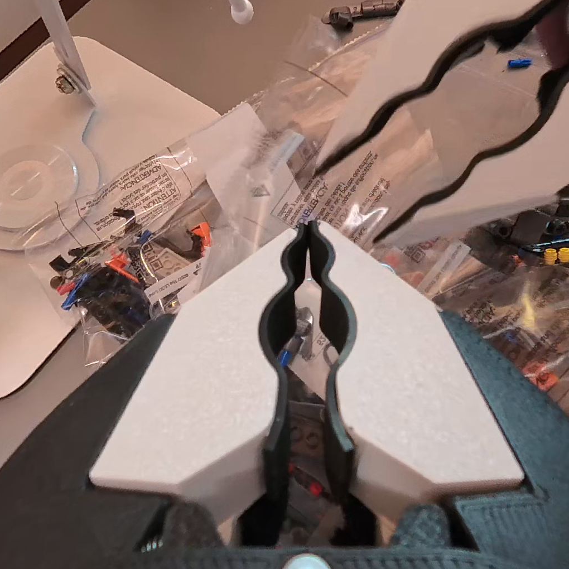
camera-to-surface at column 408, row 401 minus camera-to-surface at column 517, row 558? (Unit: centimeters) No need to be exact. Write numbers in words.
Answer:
two centimetres
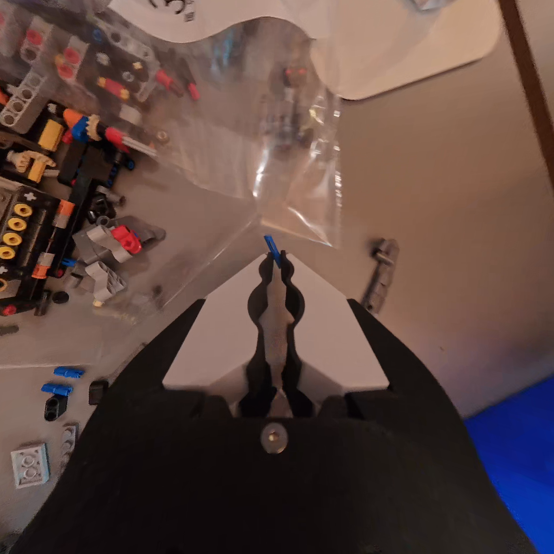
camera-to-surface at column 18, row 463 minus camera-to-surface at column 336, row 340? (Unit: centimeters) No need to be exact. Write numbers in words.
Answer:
seven centimetres
